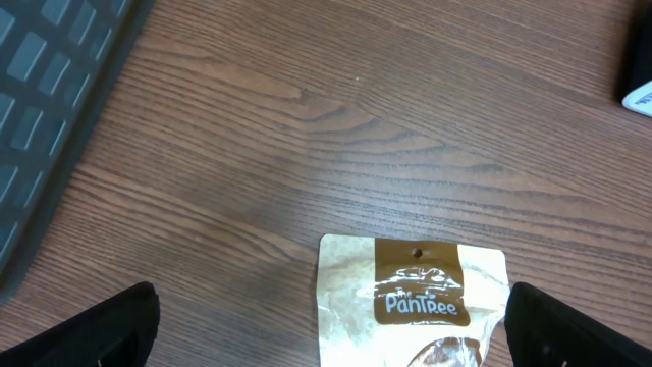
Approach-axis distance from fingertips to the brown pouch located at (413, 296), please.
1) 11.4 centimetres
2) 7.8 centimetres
1)
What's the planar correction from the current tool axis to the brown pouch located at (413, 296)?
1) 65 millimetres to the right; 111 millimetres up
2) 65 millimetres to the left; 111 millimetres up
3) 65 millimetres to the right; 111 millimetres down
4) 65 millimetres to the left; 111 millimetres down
3)
